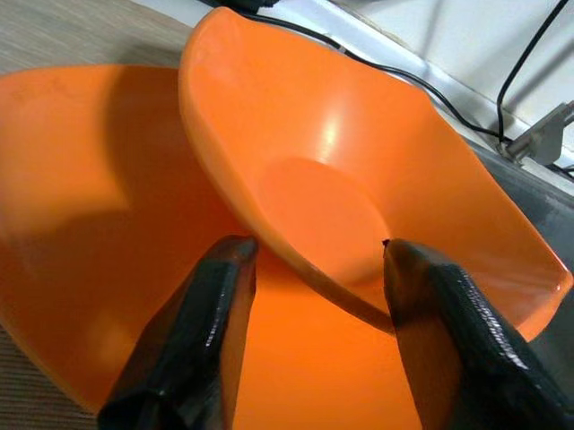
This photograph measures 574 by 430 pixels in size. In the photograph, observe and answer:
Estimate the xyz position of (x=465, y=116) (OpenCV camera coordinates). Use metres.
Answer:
(0.245, -0.144, 0.503)

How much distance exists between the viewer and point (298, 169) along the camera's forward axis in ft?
0.73

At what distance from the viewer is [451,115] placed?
49.6 cm

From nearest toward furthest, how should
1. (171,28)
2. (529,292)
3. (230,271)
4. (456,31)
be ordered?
(230,271) → (529,292) → (171,28) → (456,31)

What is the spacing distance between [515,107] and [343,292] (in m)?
0.56

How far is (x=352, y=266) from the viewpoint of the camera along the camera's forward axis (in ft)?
0.65

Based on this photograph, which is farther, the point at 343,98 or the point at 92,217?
the point at 343,98

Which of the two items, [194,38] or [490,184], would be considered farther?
[490,184]

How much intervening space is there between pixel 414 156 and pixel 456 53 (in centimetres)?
30.4

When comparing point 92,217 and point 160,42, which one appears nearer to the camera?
point 92,217

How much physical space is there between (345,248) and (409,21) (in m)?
0.36

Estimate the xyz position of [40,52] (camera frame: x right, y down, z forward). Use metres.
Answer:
(-0.129, -0.086, 0.184)

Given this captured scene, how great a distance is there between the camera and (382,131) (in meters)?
0.24

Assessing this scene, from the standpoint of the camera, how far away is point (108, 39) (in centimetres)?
22.2

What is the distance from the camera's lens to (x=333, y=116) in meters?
0.24

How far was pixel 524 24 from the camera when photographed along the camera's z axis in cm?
43.3

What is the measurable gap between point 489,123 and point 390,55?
190 mm

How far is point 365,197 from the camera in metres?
0.24

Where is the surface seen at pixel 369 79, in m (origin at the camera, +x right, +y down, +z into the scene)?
(0.052, -0.092, 0.237)

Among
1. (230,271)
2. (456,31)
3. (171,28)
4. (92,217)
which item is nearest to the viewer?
(230,271)

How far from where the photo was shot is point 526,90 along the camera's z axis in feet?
1.65

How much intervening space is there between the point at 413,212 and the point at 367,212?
0.096 ft

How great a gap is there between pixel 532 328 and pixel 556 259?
0.05 metres
